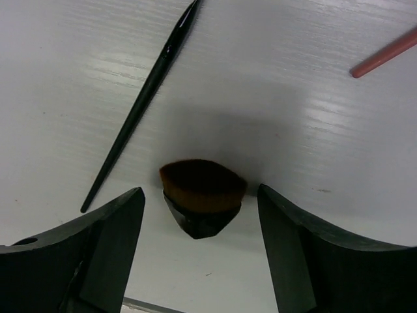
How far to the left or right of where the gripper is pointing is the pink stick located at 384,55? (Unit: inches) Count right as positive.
3.0

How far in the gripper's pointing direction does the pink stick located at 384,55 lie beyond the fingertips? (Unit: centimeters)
1.9

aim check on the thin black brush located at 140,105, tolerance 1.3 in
No

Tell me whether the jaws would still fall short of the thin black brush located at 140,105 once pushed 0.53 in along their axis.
Yes

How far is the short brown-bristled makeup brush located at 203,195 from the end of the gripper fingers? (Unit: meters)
0.013

